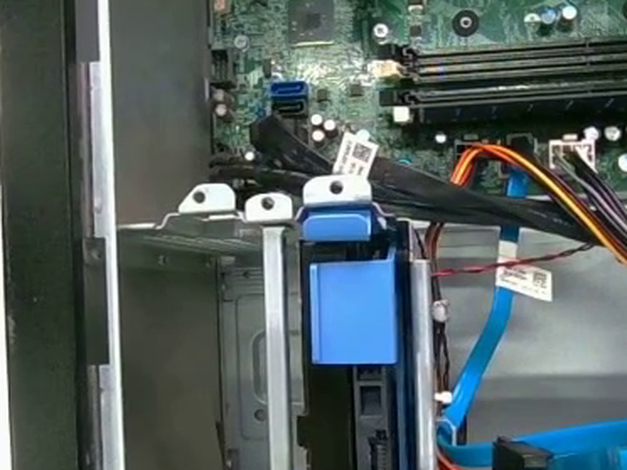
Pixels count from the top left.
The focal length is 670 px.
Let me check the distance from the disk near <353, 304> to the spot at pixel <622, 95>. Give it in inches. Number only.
7
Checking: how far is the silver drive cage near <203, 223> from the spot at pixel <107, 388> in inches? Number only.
2
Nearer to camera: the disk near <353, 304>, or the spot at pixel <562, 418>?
disk near <353, 304>
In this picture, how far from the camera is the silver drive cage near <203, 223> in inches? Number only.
7
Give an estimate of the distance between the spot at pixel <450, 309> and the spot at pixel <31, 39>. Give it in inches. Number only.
8
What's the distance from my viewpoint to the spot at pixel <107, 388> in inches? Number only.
7
